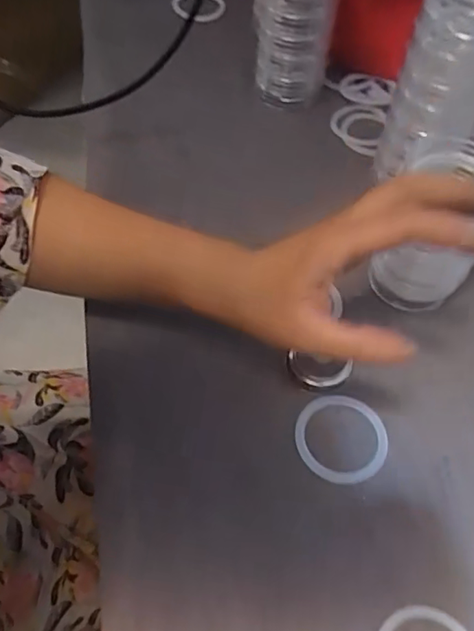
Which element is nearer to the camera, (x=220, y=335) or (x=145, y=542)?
(x=145, y=542)

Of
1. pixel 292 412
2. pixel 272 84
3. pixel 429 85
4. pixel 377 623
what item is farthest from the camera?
pixel 272 84

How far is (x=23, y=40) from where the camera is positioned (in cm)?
135.4

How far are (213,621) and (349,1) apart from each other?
50.0 cm

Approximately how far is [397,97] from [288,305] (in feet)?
0.866

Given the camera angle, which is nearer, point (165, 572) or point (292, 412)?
point (165, 572)

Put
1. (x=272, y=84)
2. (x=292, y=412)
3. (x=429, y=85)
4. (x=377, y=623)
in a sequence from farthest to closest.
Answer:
(x=272, y=84)
(x=429, y=85)
(x=292, y=412)
(x=377, y=623)

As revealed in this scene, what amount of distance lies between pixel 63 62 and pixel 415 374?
130.1 cm

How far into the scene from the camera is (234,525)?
1.062ft

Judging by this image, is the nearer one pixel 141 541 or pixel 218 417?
pixel 141 541

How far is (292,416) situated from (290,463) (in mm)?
31

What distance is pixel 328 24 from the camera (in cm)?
48.7

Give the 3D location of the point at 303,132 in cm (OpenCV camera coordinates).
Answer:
(6.6, -18.1, 55.2)

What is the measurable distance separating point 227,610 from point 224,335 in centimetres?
17.0

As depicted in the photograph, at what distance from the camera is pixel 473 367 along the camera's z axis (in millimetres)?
385

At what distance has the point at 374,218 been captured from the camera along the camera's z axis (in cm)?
25.3

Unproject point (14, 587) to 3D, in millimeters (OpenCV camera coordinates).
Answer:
(-175, 215, 424)

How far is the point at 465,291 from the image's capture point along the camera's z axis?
423mm

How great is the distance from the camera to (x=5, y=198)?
319 millimetres

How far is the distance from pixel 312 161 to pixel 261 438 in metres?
0.341

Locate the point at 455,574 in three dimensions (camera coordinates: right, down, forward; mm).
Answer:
(124, 148, 307)

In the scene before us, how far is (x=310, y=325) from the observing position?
266 millimetres

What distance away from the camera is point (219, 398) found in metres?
0.362
